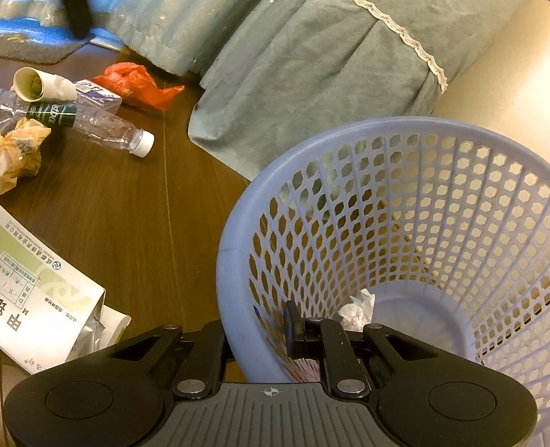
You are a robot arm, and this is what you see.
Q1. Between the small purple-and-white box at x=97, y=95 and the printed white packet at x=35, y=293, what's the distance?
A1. 30.6 cm

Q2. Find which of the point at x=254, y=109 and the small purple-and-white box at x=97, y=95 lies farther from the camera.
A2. the point at x=254, y=109

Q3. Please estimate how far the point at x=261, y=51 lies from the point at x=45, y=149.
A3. 37.5 cm

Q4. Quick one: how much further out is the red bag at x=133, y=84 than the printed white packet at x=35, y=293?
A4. 24.4 cm

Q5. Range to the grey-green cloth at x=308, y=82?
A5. 39.8 cm

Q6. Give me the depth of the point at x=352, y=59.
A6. 36.2 cm

